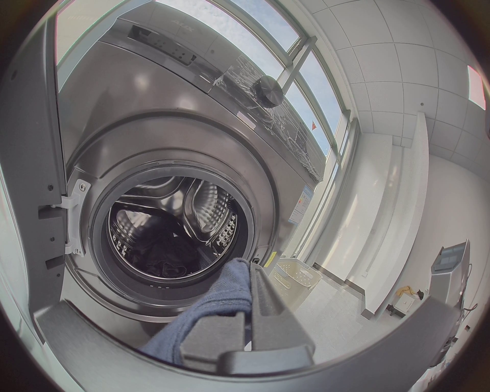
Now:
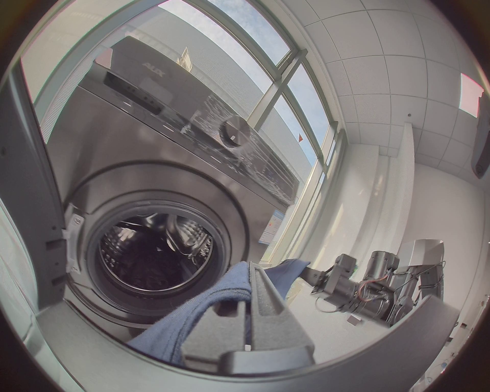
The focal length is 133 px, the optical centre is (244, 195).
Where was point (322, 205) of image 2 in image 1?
[336, 195]
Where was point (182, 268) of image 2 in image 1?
[199, 255]
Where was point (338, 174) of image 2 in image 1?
[351, 164]
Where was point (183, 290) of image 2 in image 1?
[202, 278]
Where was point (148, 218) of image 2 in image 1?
[164, 200]
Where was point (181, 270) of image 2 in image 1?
[199, 257]
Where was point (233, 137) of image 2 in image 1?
[267, 95]
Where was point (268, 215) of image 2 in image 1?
[298, 191]
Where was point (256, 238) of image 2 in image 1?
[286, 216]
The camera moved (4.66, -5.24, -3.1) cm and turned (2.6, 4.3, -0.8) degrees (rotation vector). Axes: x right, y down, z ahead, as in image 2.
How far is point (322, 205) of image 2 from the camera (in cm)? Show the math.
Match in image 1: (336, 195)
Lens distortion: too large to triangulate
Estimated depth ≈ 201.1 cm
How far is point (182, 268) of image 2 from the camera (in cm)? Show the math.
Match in image 1: (199, 255)
Lens distortion: too large to triangulate
Estimated depth ≈ 46.7 cm
